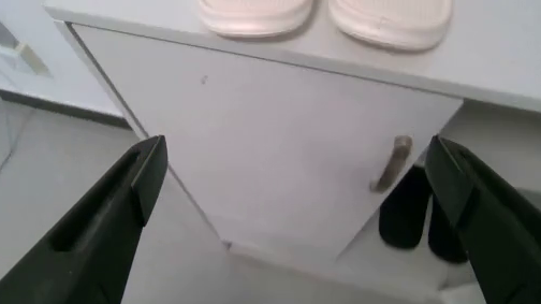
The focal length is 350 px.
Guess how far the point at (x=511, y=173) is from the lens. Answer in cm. about 43.1 centimetres
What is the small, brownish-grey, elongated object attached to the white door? It is the handle of the cabinet door.
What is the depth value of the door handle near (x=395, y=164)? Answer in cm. about 31.5 centimetres
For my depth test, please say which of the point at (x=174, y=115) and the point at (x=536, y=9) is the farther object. the point at (x=174, y=115)
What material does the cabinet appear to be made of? Painted or laminated wood
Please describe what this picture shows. The picture shows a white cabinet with a closed door and an open compartment, a pair of pale shoes on top, a pair of dark shoes inside the compartment, and two black gripper fingers at the lower sides of the view.
